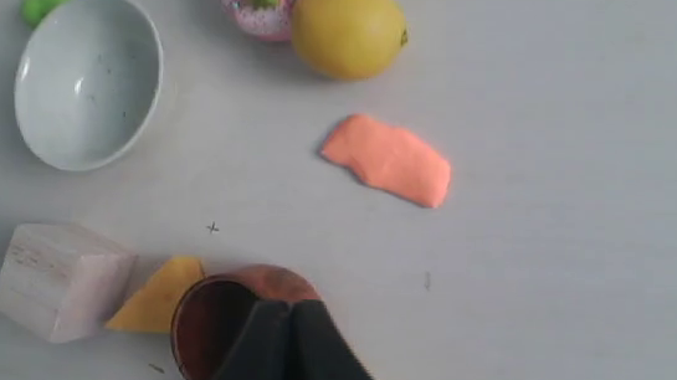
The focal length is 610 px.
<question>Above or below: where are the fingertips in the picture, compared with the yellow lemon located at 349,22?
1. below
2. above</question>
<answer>1</answer>
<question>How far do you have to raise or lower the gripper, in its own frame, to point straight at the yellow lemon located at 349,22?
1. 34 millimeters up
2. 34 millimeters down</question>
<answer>1</answer>
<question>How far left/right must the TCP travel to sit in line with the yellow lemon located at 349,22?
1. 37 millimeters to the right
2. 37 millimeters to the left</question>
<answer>1</answer>
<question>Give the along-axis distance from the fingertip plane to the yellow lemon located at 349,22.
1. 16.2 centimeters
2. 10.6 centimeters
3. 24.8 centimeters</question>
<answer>3</answer>
